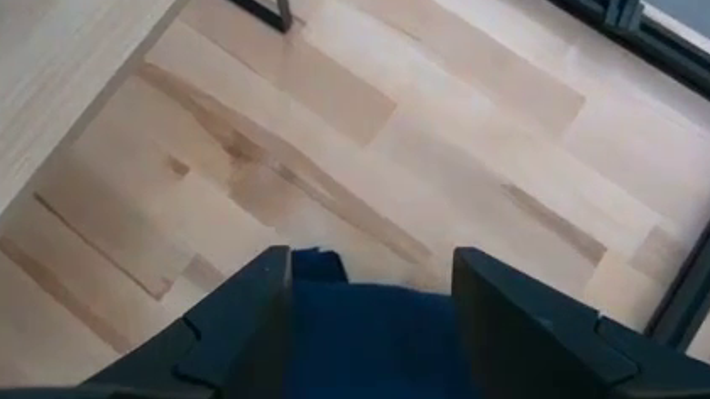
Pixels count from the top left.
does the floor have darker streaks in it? yes, there are some brown streaks in the wood.
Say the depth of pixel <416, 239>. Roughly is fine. around 40 centimetres
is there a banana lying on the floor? no, there isn't one
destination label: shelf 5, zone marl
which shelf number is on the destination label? shelf 5
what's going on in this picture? a dark gripper is holding something dark blue that looks like fabric above a light wood floor, with parts of furniture or frames around the edges.
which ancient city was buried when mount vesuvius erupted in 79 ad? pompeii was buried by the eruption.
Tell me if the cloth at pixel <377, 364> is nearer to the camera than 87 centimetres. yes
